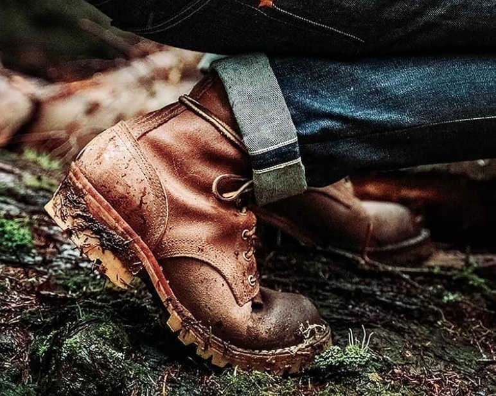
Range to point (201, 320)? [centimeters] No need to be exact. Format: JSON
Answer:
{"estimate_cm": 88}
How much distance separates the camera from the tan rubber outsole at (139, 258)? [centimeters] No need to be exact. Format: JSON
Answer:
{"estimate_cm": 86}
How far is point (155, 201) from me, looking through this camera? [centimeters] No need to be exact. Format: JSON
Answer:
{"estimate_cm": 87}
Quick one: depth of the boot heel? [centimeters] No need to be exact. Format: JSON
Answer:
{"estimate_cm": 86}
